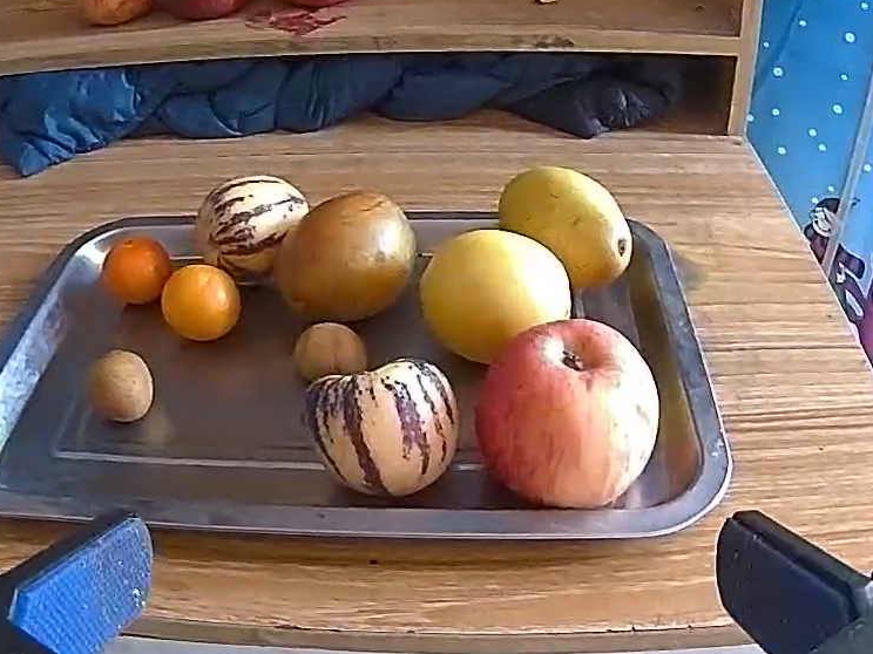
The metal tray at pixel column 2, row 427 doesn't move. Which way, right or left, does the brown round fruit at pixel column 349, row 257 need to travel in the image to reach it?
left
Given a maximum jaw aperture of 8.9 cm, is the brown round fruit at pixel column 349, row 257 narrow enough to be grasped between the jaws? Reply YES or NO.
YES.
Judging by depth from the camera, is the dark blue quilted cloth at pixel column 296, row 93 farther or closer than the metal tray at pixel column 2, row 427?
farther
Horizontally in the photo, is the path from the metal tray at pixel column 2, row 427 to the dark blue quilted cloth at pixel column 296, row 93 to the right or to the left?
right
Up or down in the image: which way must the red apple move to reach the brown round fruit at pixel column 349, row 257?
up
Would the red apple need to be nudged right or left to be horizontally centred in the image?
left
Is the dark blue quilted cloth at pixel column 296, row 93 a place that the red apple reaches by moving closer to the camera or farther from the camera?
farther
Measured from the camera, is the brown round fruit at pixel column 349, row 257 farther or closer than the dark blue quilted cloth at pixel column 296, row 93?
closer
